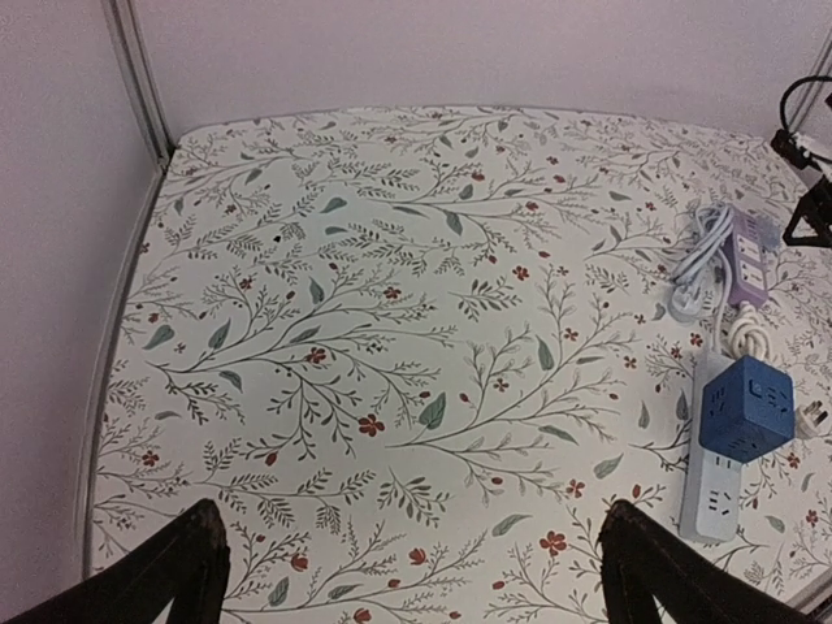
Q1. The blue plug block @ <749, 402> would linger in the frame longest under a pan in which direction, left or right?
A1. Right.

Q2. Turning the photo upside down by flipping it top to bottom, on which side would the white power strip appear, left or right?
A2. Right.

